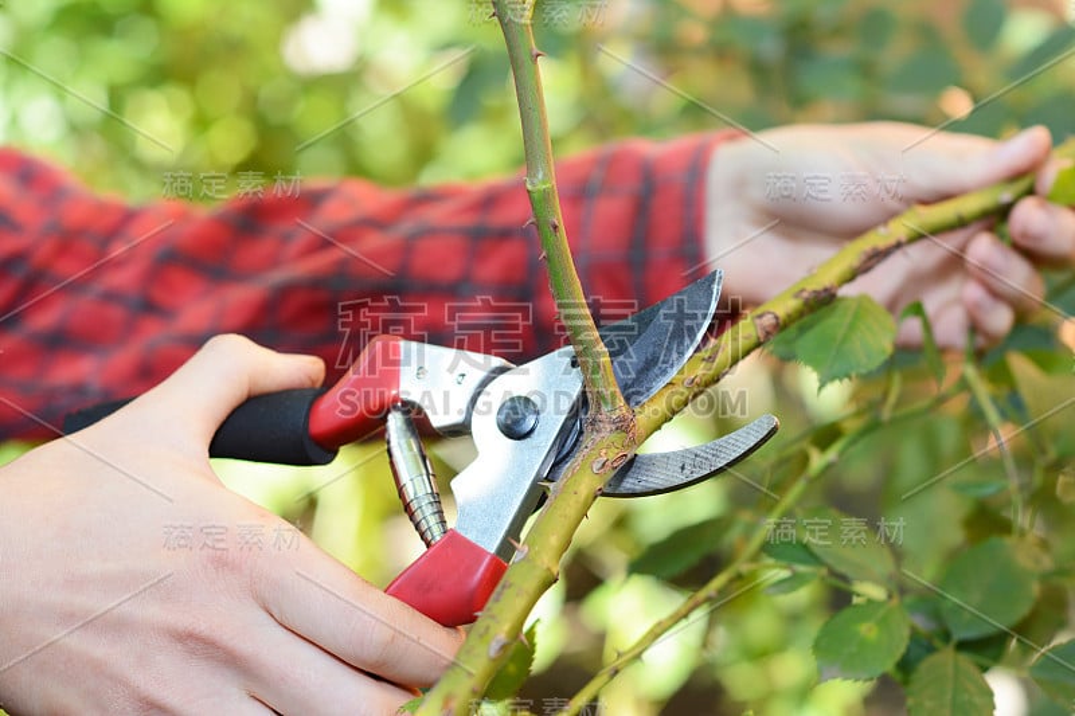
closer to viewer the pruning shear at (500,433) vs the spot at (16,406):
the pruning shear at (500,433)
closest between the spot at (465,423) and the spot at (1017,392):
the spot at (465,423)
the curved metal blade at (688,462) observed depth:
43.3 cm
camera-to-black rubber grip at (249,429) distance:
47.9 cm
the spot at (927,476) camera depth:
58.3 cm
